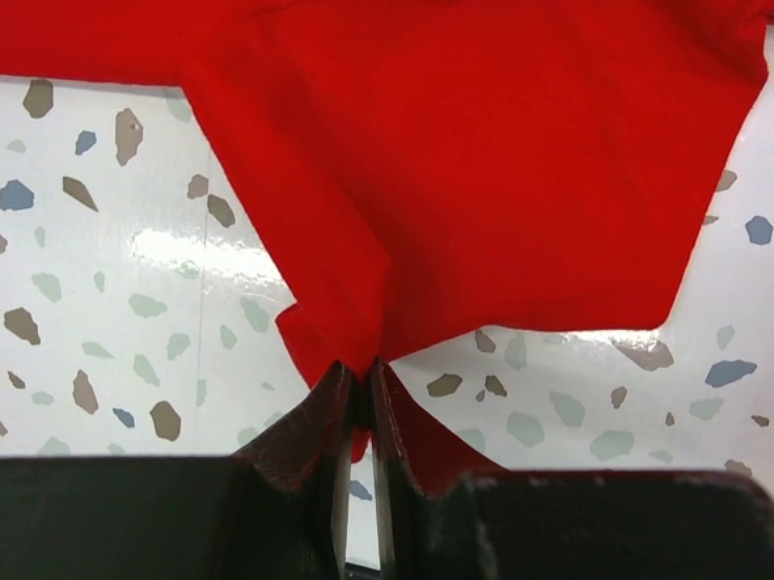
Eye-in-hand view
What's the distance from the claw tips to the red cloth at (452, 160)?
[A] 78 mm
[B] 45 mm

[A] 78 mm

